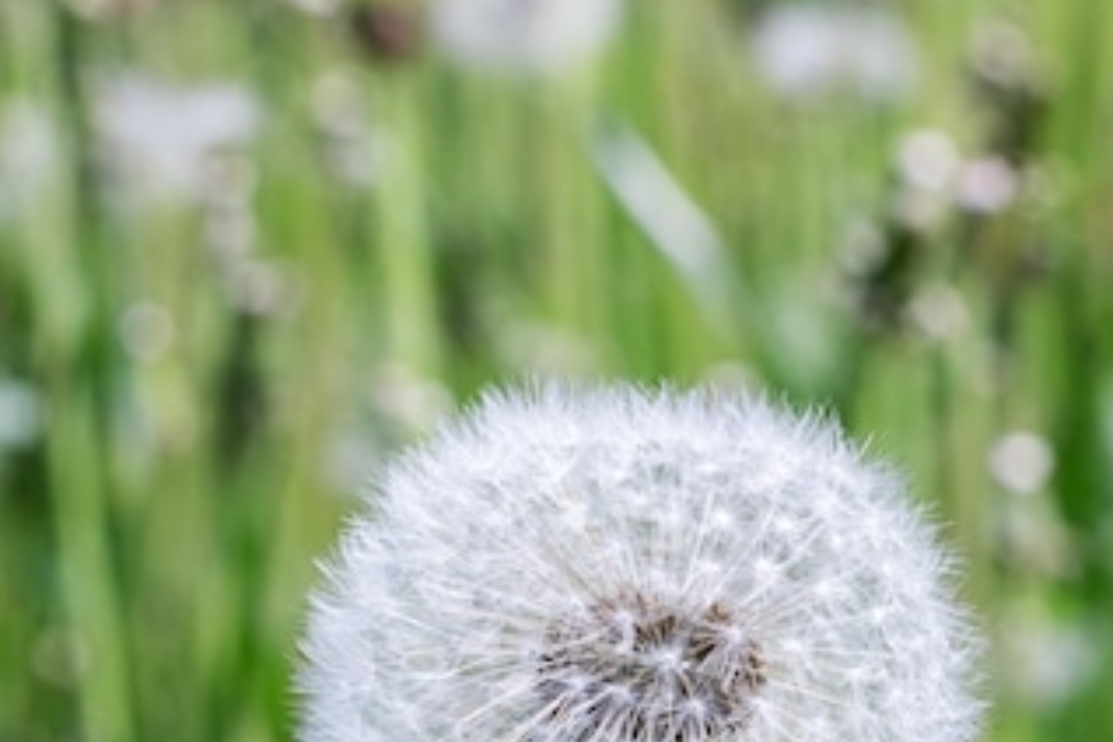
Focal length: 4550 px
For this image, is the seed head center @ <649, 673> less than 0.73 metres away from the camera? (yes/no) Yes.
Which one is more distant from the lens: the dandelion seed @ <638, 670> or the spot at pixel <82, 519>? spot at pixel <82, 519>
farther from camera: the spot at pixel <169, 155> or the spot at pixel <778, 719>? spot at pixel <169, 155>
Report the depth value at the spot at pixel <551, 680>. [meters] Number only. 0.344
